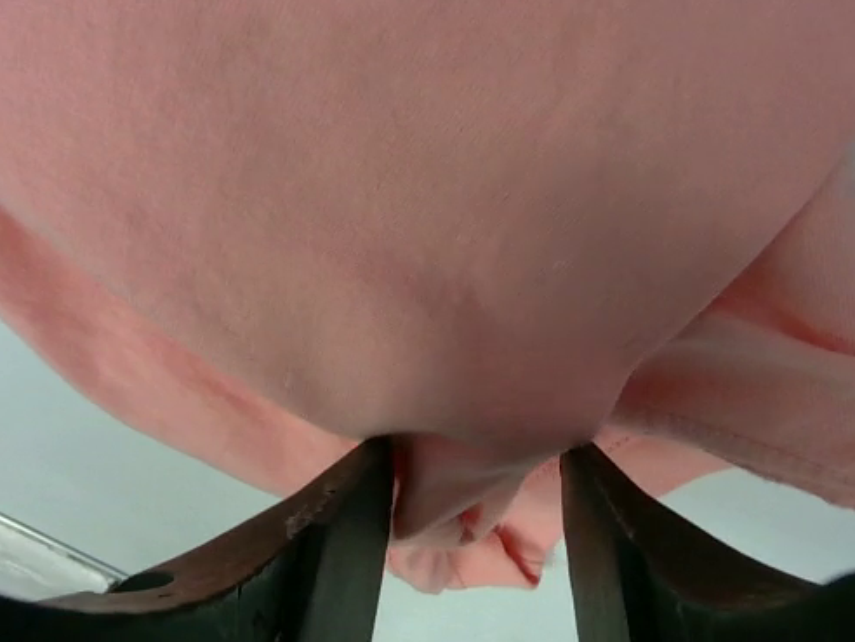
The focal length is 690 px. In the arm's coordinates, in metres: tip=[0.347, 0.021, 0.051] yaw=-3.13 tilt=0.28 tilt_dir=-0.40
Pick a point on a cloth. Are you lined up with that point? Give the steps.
Cloth: pixel (499, 202)
Spot straight below the gripper: (476, 445)
Offset right in the picture ≈ 0.008 m
Offset up in the picture ≈ 0.064 m
Picture right, in the arm's axes = (cos(yaw), sin(yaw)) = (cos(-3.13), sin(-3.13)) = (-1.000, -0.012)
Picture up, in the arm's axes = (-sin(yaw), cos(yaw)) = (0.012, -1.000)
Move = offset right × picture right + offset up × picture up = 0.008 × (-1.000, -0.012) + 0.064 × (0.012, -1.000) = (-0.007, -0.064) m
Target = tip + move = (0.347, 0.021) + (-0.007, -0.064) = (0.340, -0.043) m
Distance to move = √((-0.007)² + (-0.064)²) = 0.064 m
Lined up (within 0.02 m)? 0.064 ≥ 0.02, so no
